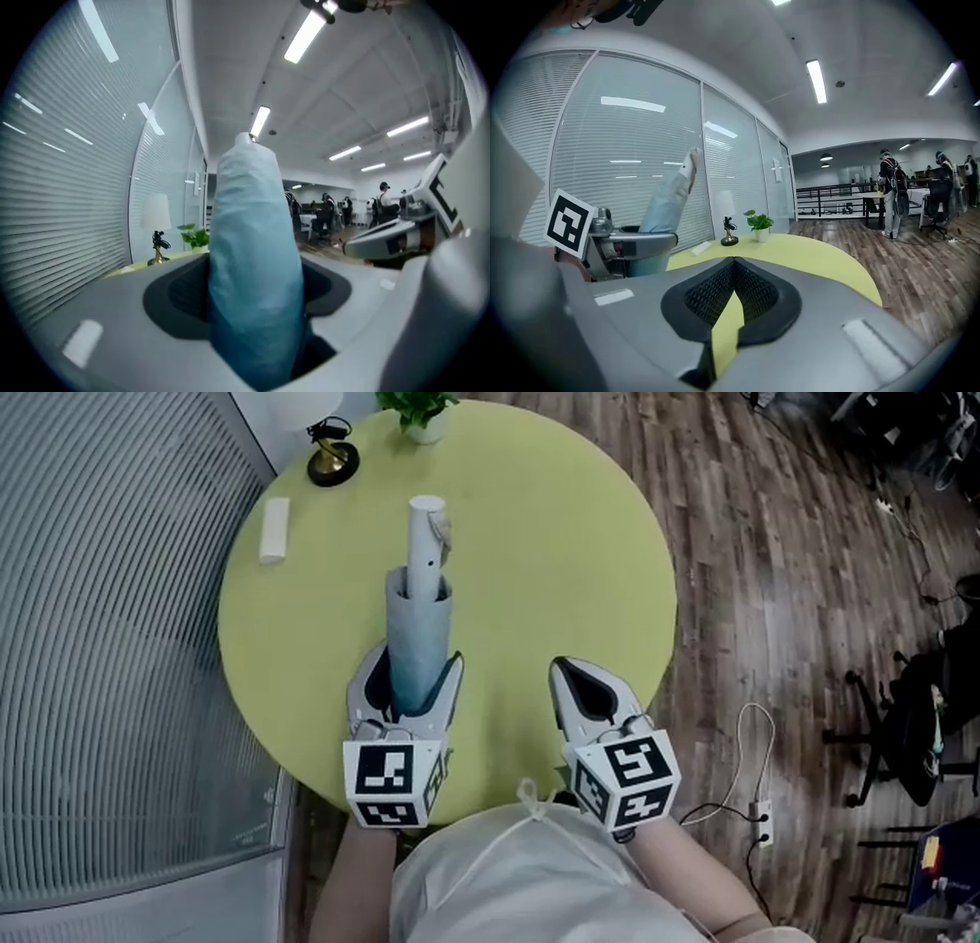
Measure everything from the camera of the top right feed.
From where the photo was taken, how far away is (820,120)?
2612mm

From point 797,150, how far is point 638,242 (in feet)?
13.41

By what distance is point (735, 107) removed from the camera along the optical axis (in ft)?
4.64

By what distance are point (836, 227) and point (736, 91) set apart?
3.45m

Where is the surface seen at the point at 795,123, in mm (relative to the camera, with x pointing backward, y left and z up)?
(-3119, -1929, 2410)

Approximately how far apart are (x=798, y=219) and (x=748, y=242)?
3.30 m

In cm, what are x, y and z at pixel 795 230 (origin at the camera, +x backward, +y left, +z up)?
(-265.4, -149.4, -81.7)

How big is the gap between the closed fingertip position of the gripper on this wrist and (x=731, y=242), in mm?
728

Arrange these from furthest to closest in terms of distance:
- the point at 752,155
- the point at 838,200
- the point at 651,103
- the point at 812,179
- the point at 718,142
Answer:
the point at 812,179
the point at 838,200
the point at 752,155
the point at 718,142
the point at 651,103

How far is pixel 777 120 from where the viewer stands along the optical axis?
2836mm

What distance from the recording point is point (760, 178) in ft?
5.67

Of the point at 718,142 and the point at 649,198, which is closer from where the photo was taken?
the point at 649,198

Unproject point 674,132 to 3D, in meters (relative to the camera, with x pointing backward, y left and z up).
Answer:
(-0.767, 0.473, 0.507)

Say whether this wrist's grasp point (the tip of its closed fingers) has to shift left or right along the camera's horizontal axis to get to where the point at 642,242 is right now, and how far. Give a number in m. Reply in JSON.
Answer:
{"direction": "left", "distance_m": 0.113}

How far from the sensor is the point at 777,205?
2.17 meters

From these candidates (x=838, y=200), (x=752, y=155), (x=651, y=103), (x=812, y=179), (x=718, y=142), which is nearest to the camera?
(x=651, y=103)

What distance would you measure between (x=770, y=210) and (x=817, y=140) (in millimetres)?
2848

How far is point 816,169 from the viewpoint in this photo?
3.75 meters

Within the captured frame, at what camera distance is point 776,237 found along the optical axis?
0.78m

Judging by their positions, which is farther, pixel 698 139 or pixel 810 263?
pixel 698 139

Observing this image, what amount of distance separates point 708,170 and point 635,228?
862mm

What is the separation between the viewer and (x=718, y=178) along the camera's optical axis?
108.3 cm

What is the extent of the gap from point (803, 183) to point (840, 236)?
2.77 meters

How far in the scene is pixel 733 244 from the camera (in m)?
0.78

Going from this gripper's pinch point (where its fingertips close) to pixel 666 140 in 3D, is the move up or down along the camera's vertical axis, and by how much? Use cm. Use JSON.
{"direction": "up", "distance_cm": 46.9}

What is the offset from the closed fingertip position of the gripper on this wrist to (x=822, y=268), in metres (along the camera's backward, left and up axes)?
(-0.248, -0.357, -0.235)

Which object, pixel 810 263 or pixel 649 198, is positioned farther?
pixel 649 198
